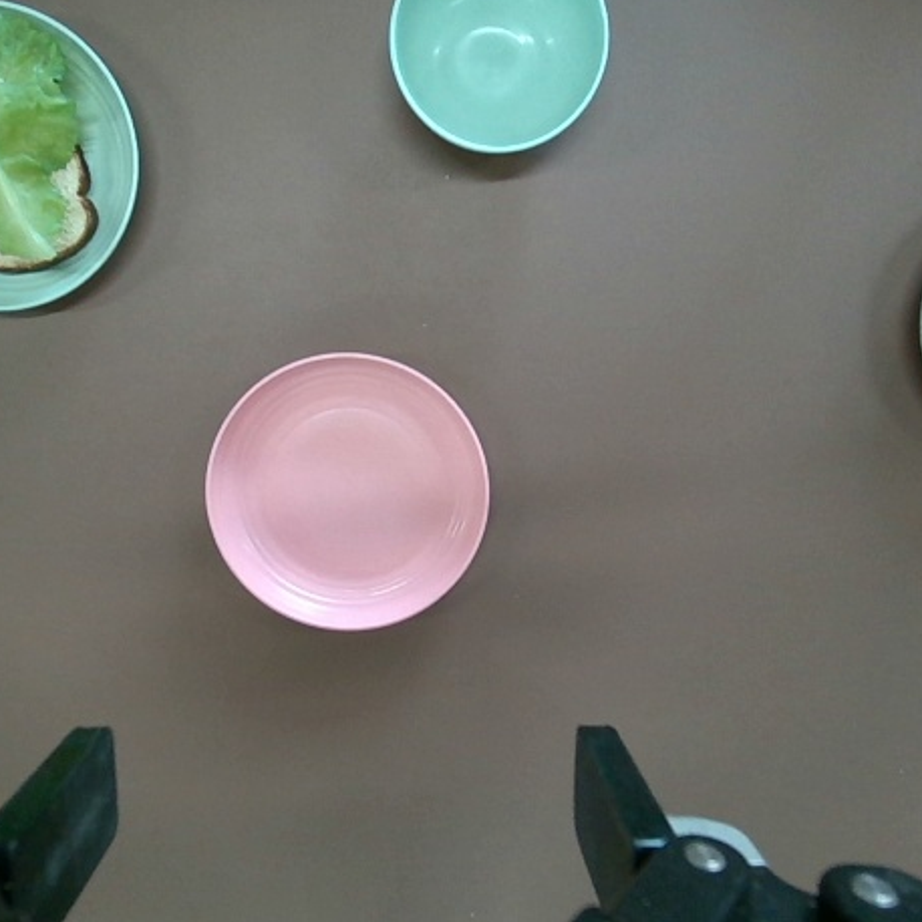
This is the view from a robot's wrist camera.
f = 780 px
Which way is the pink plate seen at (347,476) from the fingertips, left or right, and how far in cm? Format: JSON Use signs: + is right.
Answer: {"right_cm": -2.6}
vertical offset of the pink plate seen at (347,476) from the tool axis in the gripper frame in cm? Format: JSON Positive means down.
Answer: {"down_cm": -0.8}
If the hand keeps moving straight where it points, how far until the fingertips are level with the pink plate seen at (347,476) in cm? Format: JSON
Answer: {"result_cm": 40.4}
